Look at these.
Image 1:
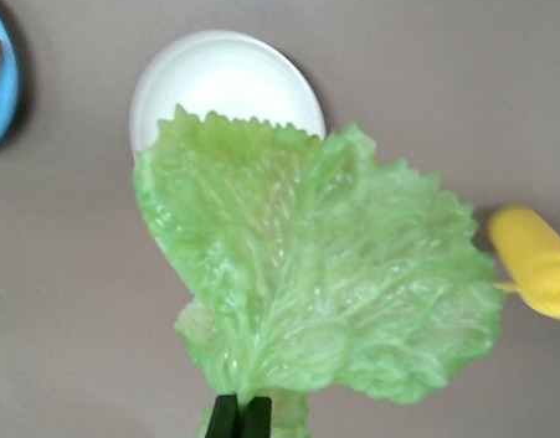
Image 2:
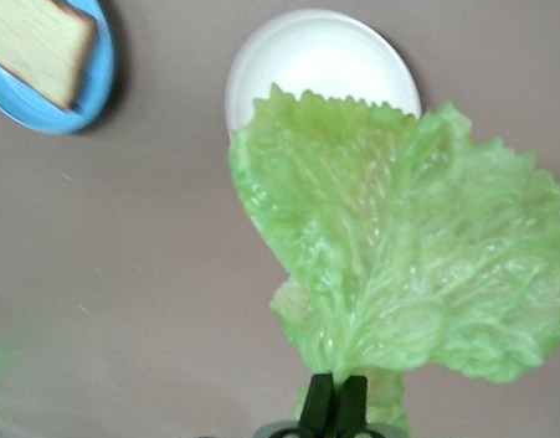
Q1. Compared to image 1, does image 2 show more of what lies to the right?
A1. no

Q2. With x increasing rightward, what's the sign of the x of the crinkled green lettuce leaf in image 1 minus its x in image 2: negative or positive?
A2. negative

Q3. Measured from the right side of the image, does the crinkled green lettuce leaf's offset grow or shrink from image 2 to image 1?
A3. grow

